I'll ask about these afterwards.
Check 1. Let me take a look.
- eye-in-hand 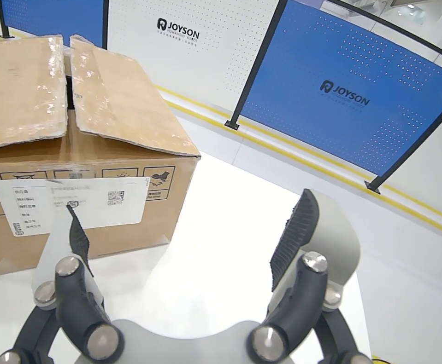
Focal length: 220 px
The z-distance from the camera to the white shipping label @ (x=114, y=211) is 0.2 m.
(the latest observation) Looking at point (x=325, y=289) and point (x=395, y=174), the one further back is point (x=395, y=174).
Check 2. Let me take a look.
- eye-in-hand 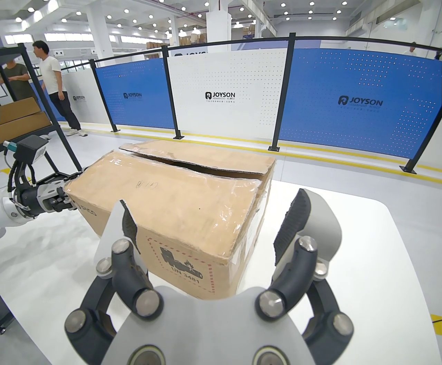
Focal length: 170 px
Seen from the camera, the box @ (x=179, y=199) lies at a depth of 0.2 m.
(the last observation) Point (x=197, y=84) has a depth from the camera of 2.2 m.
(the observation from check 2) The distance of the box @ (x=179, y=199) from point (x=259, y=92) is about 2.1 m.
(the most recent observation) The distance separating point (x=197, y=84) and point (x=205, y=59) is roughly 0.3 m.
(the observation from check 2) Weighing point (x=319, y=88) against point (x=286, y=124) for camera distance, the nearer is point (x=319, y=88).
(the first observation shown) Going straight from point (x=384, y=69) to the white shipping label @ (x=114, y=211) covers 2.2 m.
